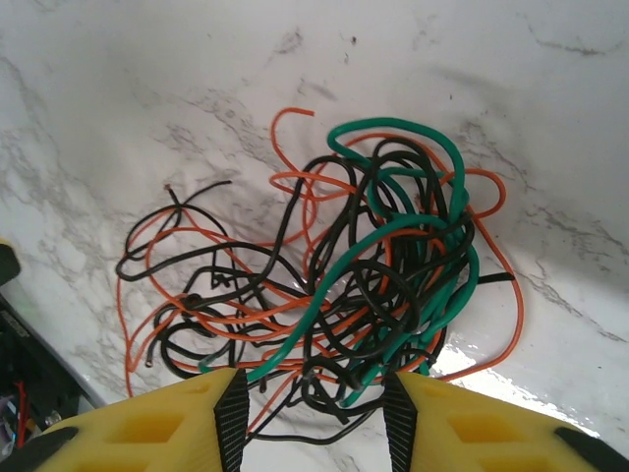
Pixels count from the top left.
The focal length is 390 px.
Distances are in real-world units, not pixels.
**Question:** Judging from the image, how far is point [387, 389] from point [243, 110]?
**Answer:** About 5.7 inches.

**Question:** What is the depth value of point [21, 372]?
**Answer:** About 13.2 inches.

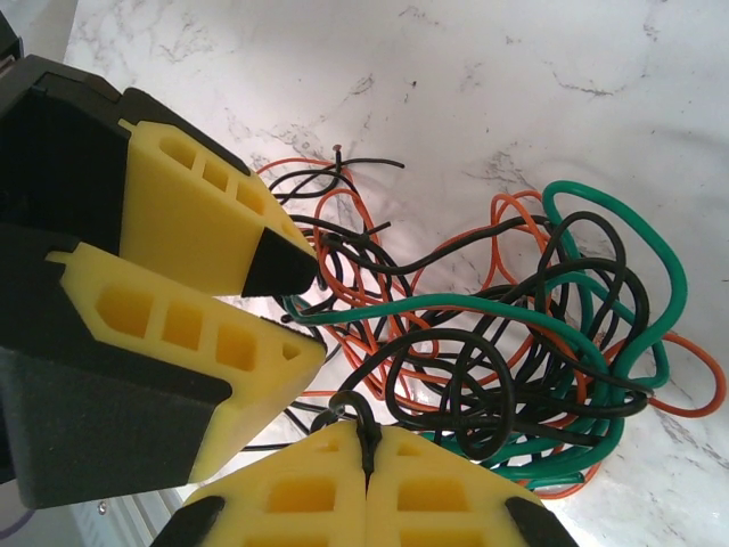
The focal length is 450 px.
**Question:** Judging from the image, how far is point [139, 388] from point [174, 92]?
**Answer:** About 12.8 inches.

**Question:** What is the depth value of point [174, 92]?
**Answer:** About 13.2 inches.

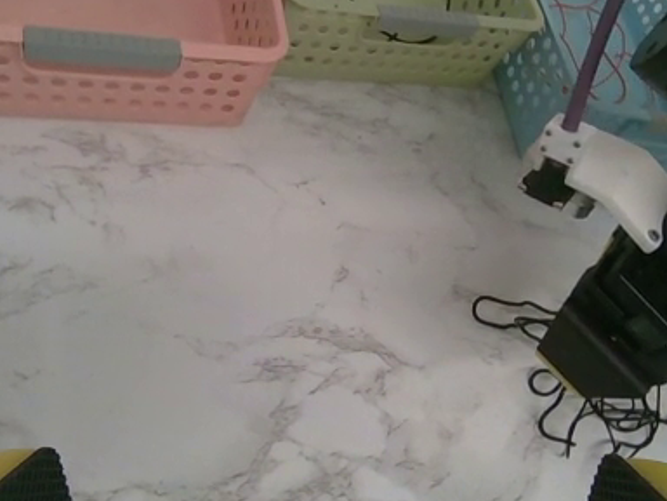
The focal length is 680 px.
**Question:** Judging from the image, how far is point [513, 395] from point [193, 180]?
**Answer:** About 9.8 inches.

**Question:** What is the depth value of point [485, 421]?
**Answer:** About 16.7 inches.

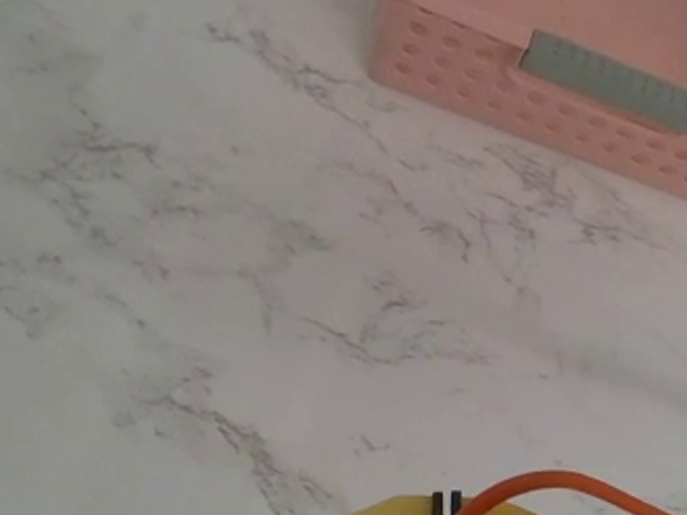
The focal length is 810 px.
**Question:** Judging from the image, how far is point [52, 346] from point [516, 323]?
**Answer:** About 7.5 inches.

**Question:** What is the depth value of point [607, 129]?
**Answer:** About 13.8 inches.

